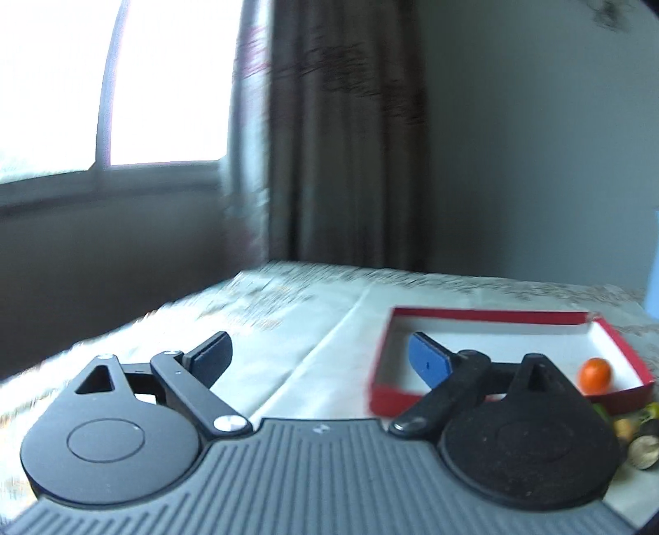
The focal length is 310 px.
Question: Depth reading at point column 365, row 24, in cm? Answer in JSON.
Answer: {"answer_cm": 86.6}

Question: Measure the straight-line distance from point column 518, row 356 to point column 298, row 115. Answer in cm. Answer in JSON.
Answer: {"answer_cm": 76.7}

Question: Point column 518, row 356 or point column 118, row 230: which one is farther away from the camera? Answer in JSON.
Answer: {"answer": "point column 118, row 230"}

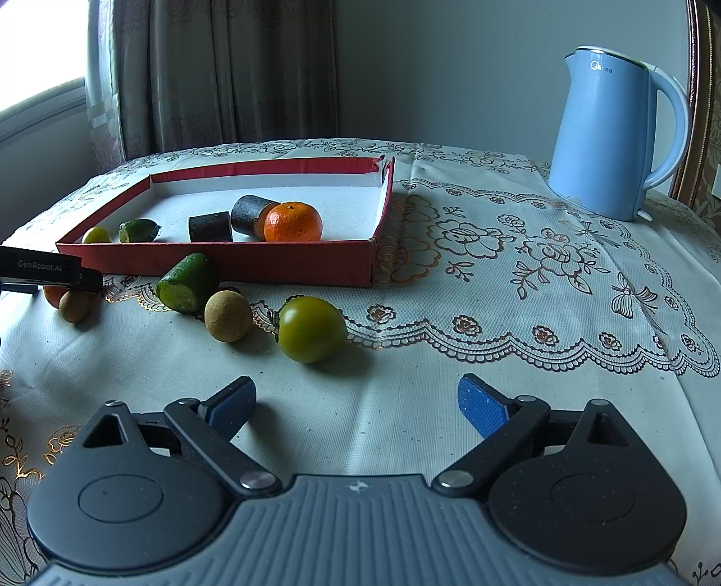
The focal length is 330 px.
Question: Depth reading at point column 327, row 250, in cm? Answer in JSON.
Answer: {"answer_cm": 20.2}

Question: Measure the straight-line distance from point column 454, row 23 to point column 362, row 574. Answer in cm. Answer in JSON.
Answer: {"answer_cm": 122.1}

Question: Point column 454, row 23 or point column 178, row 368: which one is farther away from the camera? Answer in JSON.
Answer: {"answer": "point column 454, row 23"}

